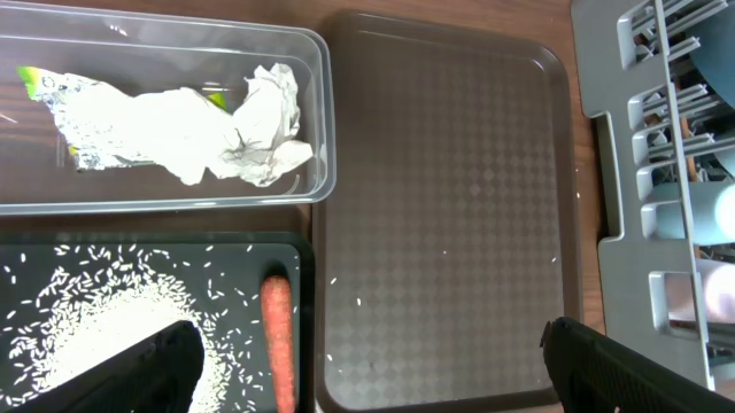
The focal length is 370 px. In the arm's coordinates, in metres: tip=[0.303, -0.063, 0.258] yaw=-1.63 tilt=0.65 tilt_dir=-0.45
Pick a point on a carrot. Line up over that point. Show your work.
Carrot: pixel (277, 288)
Spot straight below the gripper: (288, 280)
Gap right in the image ≈ -0.011 m
Gap up in the image ≈ -0.005 m
Image right, in the arm's axes = (cos(yaw), sin(yaw)) = (cos(-1.63), sin(-1.63)) = (-0.059, -0.998)
Image up, in the arm's axes = (-sin(yaw), cos(yaw)) = (0.998, -0.059)
Move = gap right × image right + gap up × image up = -0.011 × (-0.059, -0.998) + (-0.005) × (0.998, -0.059) = (-0.004, 0.011) m
Goal = tip + move = (0.303, -0.063) + (-0.004, 0.011) = (0.299, -0.052) m
Length of the move = √((-0.004)² + 0.011²) = 0.012 m
Already lined up (within 0.02 m)? 0.012 < 0.02, so yes
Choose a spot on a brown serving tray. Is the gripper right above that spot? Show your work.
Brown serving tray: pixel (445, 219)
Spot straight below the gripper: (288, 280)
Gap right in the image ≈ 0.163 m
Gap up in the image ≈ 0.064 m
Image right, in the arm's axes = (cos(yaw), sin(yaw)) = (cos(-1.63), sin(-1.63)) = (-0.059, -0.998)
Image up, in the arm's axes = (-sin(yaw), cos(yaw)) = (0.998, -0.059)
Move = gap right × image right + gap up × image up = 0.163 × (-0.059, -0.998) + 0.064 × (0.998, -0.059) = (0.054, -0.166) m
Goal = tip + move = (0.303, -0.063) + (0.054, -0.166) = (0.357, -0.229) m
Length of the move = √(0.054² + (-0.166)²) = 0.175 m
Lined up (within 0.02 m)? 0.175 ≥ 0.02, so no
